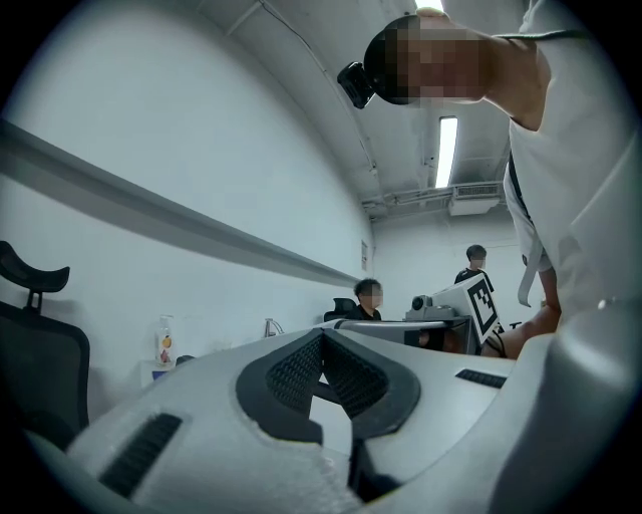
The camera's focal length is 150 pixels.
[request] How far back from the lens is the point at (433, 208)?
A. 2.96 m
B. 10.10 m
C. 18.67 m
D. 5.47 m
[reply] A
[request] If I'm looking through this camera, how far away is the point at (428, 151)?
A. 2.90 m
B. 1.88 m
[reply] B
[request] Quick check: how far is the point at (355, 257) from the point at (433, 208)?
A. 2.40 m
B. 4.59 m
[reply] A
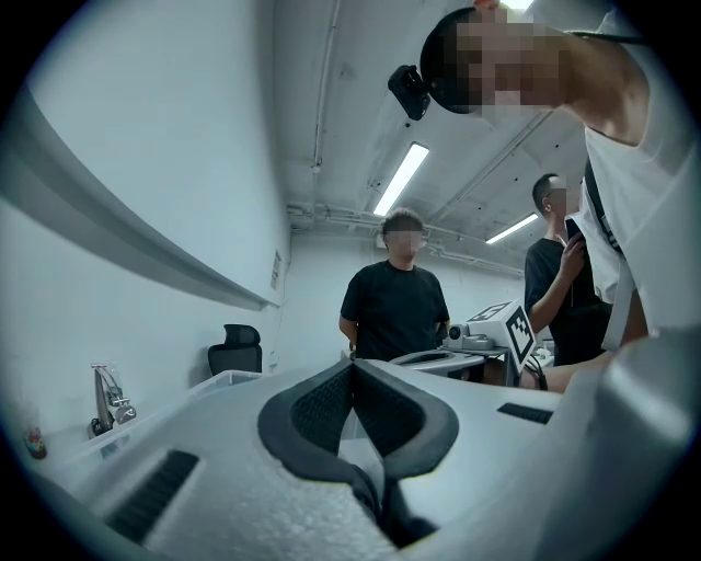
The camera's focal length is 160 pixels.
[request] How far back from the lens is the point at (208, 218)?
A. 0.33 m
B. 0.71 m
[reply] B
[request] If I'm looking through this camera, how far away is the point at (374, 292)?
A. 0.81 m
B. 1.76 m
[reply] A
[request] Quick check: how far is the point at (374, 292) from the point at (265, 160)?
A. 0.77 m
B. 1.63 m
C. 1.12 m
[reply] B
